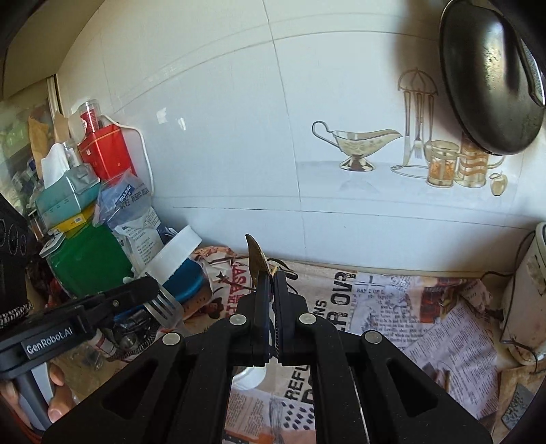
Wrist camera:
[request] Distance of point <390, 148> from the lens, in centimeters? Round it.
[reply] 25 cm
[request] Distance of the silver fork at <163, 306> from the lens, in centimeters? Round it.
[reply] 15 cm
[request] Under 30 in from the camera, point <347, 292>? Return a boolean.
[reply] true
